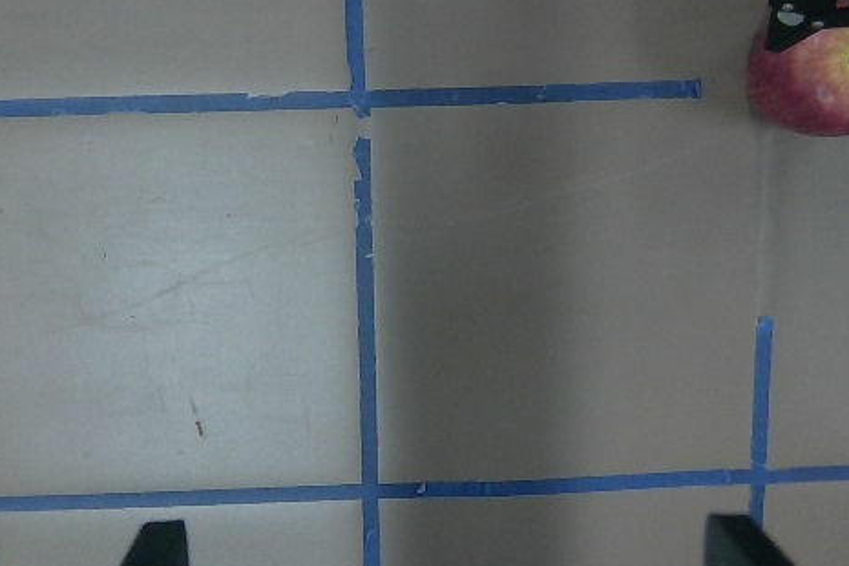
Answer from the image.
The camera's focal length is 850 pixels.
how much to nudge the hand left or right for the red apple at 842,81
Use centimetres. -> Right by 21.8 centimetres.
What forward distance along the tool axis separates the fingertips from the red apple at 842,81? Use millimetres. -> 275 millimetres.
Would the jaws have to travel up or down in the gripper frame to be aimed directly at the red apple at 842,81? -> Up.
